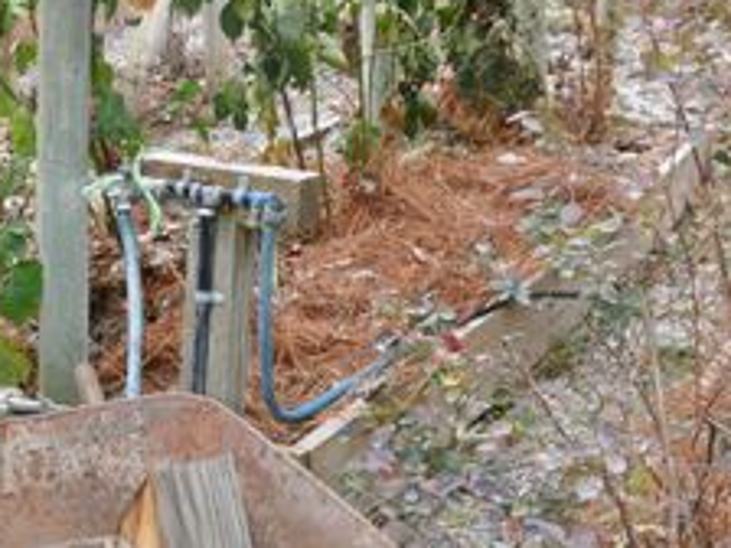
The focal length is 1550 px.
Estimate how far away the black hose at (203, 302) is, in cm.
266.4
